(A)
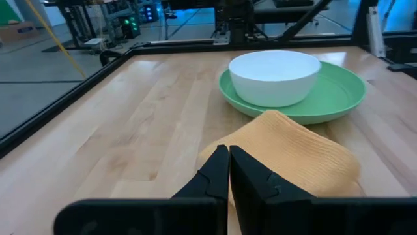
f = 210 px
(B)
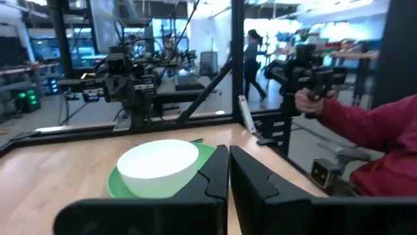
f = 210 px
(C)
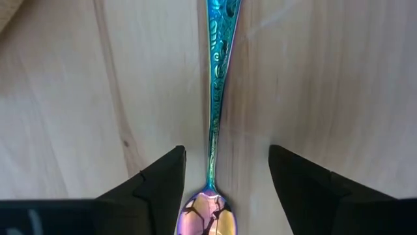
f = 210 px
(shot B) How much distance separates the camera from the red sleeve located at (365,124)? 0.672 m
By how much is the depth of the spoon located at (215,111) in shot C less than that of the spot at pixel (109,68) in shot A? 0.500 m
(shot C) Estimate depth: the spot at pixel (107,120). 0.113 m
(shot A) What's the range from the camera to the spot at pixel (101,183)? 0.263 m
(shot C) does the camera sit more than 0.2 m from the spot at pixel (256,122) no
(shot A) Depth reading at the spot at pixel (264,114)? 0.273 m
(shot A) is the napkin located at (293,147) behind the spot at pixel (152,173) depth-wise no
